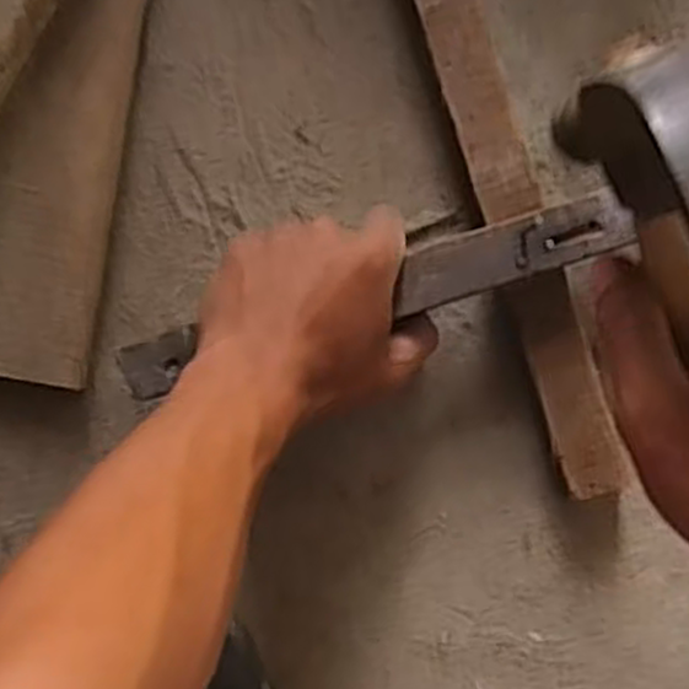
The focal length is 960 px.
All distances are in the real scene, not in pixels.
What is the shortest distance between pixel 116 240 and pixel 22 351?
7.8cm

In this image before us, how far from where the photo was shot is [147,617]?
0.247 meters

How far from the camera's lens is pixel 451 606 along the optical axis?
51.8cm

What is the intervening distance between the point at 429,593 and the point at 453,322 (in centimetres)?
14.7

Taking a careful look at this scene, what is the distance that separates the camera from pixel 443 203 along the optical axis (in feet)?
1.726

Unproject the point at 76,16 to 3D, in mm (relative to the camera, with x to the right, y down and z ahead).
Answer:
(-137, -163, 503)

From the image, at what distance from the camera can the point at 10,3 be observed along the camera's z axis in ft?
1.619

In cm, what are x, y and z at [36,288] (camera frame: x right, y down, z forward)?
(-16.2, -2.8, 50.1)

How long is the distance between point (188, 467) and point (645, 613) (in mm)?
312

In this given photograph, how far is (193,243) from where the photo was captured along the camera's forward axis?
52.3 centimetres

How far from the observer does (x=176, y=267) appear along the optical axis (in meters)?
0.523

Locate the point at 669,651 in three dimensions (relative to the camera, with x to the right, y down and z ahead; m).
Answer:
(0.176, 0.168, 0.519)

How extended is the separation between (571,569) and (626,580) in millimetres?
30

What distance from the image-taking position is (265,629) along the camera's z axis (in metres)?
0.510

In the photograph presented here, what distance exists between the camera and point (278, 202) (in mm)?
524

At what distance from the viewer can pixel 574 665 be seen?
51.7 cm
